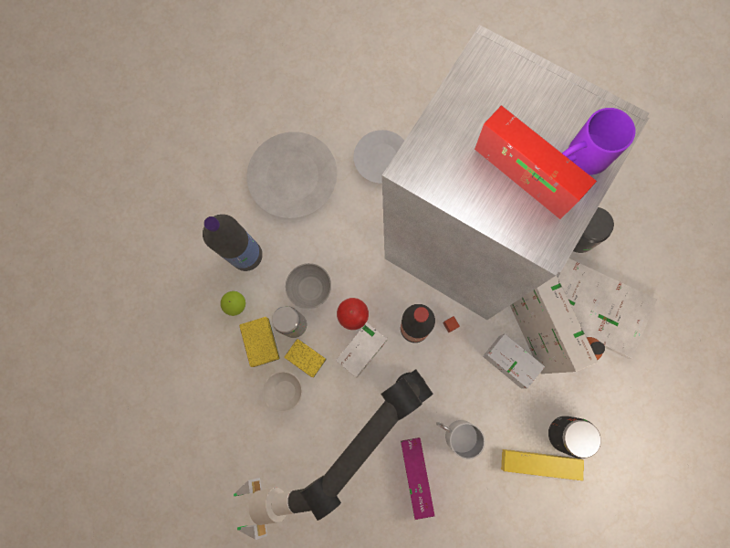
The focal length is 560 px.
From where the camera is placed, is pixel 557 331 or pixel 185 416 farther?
pixel 185 416

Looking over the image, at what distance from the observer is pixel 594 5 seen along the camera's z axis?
5.317 feet

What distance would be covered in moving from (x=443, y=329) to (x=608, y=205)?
557 mm

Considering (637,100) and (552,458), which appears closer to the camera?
(552,458)

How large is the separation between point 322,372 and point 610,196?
0.896m

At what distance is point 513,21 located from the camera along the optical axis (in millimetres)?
1622

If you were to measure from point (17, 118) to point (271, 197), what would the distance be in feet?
2.594

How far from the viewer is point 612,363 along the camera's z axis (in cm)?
142.8

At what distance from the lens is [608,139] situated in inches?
34.84

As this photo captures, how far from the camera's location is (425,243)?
3.690 feet

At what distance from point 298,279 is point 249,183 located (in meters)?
0.302

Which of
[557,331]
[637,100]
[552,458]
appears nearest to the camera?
[557,331]

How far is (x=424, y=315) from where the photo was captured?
1.170 meters

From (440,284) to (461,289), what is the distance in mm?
88

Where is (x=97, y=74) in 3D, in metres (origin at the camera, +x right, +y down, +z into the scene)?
(-0.782, -0.582, 1.645)

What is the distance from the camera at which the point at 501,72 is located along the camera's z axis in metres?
0.928

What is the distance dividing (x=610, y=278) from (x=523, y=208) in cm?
69.1

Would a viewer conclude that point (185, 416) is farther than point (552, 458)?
Yes

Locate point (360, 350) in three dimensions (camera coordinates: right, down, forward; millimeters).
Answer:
(-10, 188, 1390)

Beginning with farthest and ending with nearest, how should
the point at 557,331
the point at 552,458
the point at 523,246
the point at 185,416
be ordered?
the point at 185,416 > the point at 552,458 > the point at 557,331 > the point at 523,246

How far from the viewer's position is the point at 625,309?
1429 millimetres

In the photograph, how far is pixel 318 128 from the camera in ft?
5.196

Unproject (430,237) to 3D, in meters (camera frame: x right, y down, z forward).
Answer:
(0.123, -0.070, 1.064)
